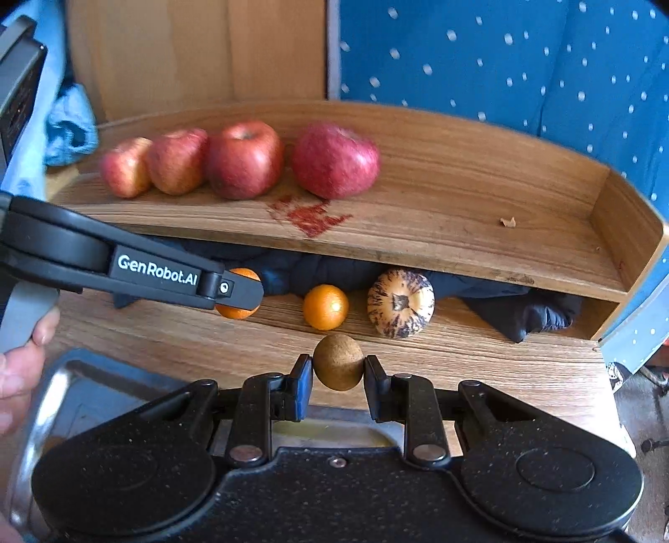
Input: Please report the distance between the lens and the small loose orange at pixel column 325, row 306. Report lengths in mm.
Output: 226 mm.
Input: In the actual world, pixel column 177, row 111 is how far from the flat wooden table at pixel column 481, row 368, in mm?
Output: 369 mm.
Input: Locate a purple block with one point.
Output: Not in view.
Input: Can you see a kiwi? True or false?
Output: True.
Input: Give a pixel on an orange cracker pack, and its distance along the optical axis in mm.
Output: Orange cracker pack not visible.
Input: What's the camera depth reading for the shiny metal tray at pixel column 84, row 397, in mm?
Output: 181 mm.
